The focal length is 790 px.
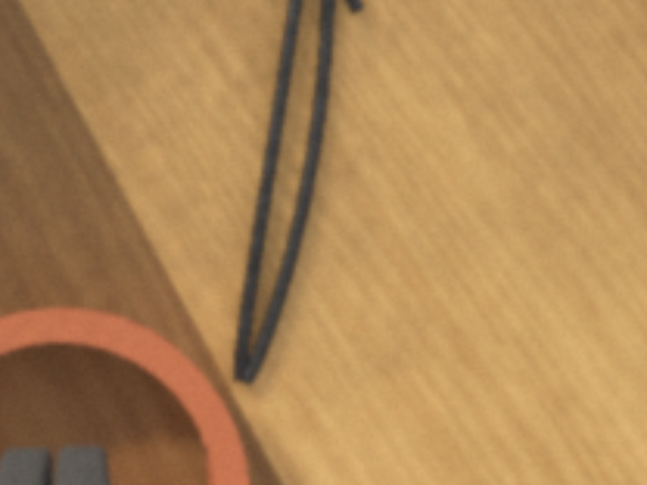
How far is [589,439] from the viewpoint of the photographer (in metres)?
0.236

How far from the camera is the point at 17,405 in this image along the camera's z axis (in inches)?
7.91

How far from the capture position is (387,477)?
22.3 cm

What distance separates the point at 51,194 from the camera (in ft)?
0.680

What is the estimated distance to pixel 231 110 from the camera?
0.221 meters

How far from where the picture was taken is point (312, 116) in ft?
0.731
